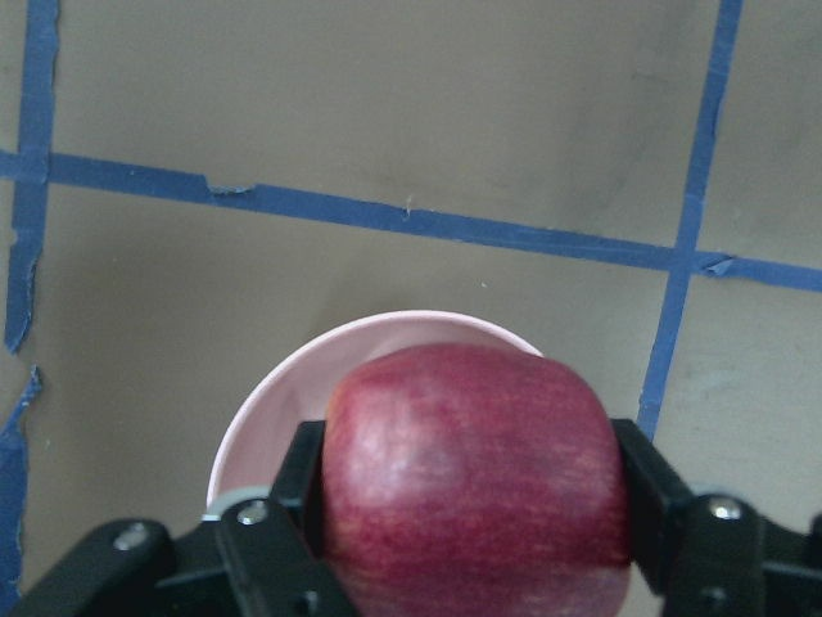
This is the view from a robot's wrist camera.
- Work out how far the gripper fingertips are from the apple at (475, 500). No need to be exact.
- The gap is 0.04 metres.
